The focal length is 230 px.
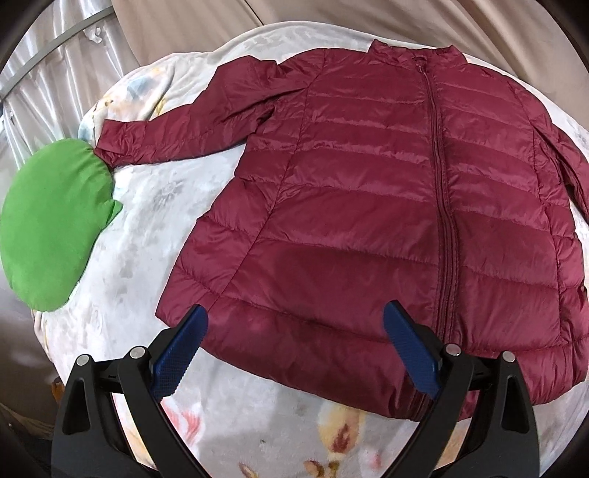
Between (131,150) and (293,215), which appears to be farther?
(131,150)

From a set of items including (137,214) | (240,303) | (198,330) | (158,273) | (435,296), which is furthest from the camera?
(137,214)

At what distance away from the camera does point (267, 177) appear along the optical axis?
0.258 m

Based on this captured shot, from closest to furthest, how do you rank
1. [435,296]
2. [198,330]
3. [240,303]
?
1. [198,330]
2. [435,296]
3. [240,303]

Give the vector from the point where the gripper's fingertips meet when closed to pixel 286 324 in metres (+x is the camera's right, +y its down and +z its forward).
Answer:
(-0.005, 0.028, 0.039)

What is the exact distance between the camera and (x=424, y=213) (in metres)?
0.186

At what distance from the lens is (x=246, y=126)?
317 mm

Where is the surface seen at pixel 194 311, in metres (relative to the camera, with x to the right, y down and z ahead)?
(-0.047, 0.032, 0.096)

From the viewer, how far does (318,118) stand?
285mm

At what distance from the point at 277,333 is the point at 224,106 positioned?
367mm

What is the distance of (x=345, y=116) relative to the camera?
0.273 meters

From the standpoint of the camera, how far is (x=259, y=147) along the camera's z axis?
0.956 ft

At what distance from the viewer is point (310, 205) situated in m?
0.222

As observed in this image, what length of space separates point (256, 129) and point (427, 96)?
0.894ft

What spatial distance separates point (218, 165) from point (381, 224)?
0.796 ft

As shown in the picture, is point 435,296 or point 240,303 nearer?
point 435,296

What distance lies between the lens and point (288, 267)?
19.4 centimetres

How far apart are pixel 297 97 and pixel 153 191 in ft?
0.929

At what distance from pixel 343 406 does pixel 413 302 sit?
0.106 meters

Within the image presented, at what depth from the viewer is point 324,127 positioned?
27.4cm

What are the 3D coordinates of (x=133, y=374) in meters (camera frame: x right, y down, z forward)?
(-0.054, 0.044, 0.052)

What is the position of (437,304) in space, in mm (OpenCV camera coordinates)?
(110, 47, 144)

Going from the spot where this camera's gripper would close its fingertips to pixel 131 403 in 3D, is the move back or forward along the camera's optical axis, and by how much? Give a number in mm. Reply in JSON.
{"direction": "back", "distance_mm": 91}

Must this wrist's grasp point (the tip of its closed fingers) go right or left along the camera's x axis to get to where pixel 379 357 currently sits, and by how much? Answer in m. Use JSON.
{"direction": "right", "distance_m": 0.061}

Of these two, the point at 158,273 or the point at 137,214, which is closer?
the point at 158,273

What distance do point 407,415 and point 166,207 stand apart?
1.234 feet

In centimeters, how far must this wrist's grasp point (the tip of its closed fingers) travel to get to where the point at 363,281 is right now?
6.7
